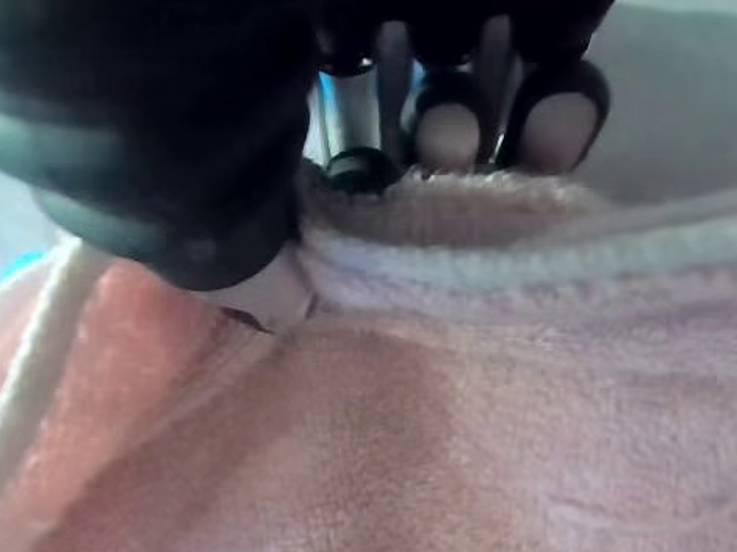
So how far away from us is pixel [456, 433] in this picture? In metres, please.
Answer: 0.12 metres
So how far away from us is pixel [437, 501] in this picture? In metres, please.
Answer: 0.11 metres
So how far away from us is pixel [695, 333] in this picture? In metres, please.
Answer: 0.12 metres
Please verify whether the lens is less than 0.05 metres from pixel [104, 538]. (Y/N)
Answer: N
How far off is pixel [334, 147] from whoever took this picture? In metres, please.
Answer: 0.12 metres
